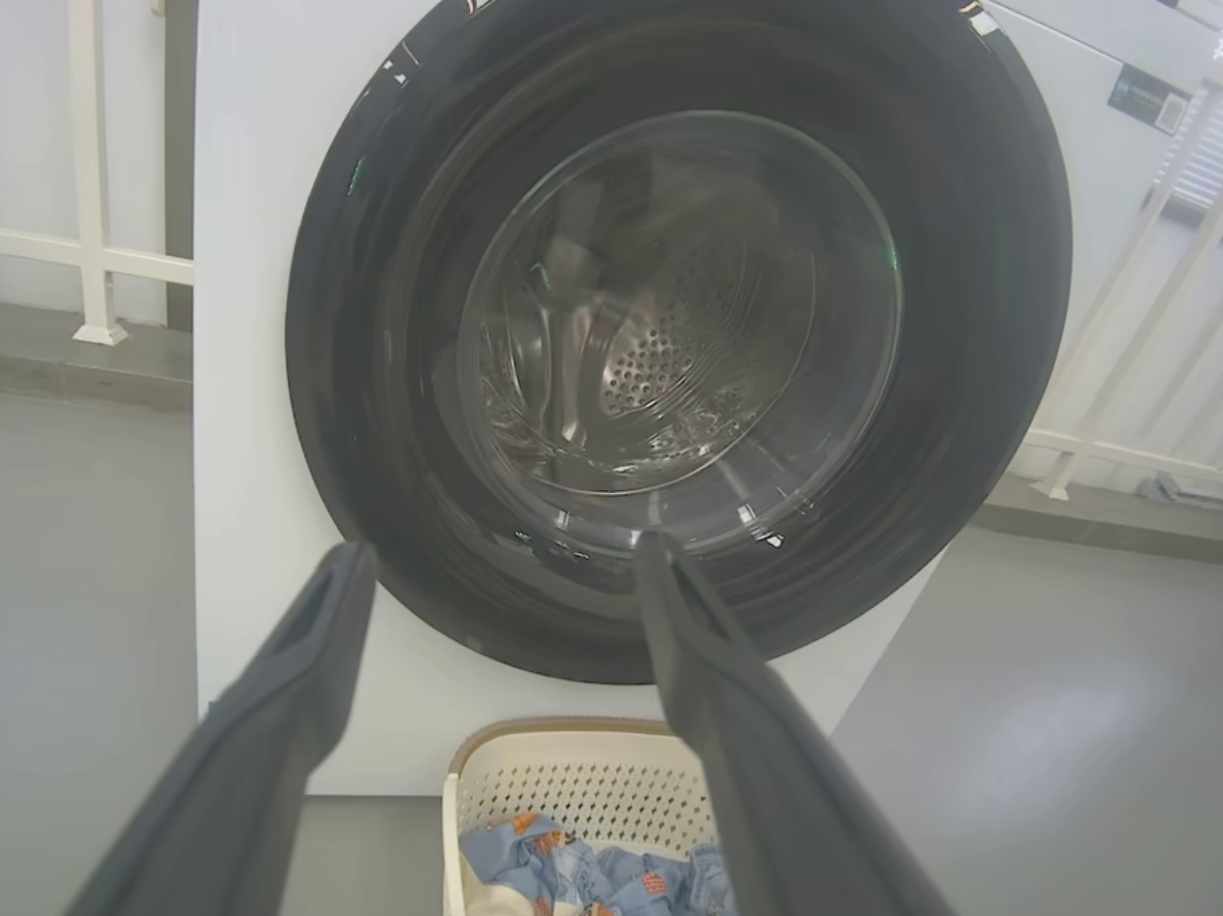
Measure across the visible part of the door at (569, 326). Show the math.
Physical size ≈ 45.7 cm
Endpoints: (287, 326), (1062, 326)
Size in the image = 1062 - 287 = 775 px
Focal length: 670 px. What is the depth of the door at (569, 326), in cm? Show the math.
Distance = focal length × physical size / size in the image = 670 × 45.7 / 775 = 39.5 cm
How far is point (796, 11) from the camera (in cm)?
31.1
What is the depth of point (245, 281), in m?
0.362
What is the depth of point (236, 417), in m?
0.398
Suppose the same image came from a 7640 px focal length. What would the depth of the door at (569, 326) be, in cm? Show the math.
Distance = focal length × physical size / size in the image = 7640 × 45.7 / 775 = 450.5 cm
